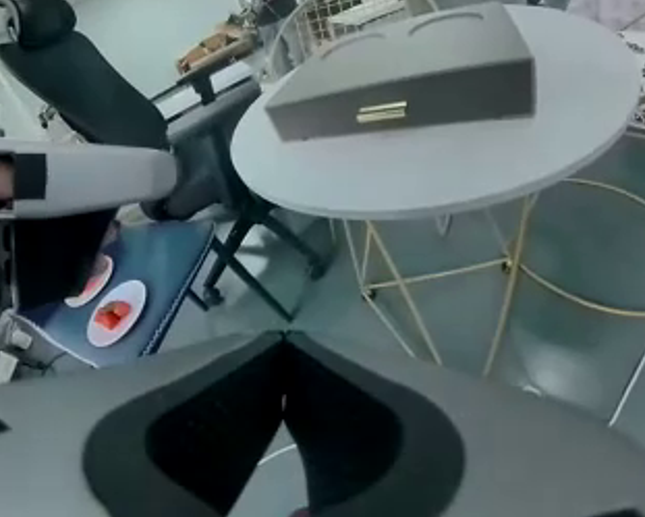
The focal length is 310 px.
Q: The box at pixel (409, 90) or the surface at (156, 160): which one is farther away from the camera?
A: box at pixel (409, 90)
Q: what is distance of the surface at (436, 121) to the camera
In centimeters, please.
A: 23.4
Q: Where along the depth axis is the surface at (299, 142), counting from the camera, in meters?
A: 0.300
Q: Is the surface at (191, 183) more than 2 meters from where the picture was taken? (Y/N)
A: N
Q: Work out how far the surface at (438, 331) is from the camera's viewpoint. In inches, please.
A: 32.0
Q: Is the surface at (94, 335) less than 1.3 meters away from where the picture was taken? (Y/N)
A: Y
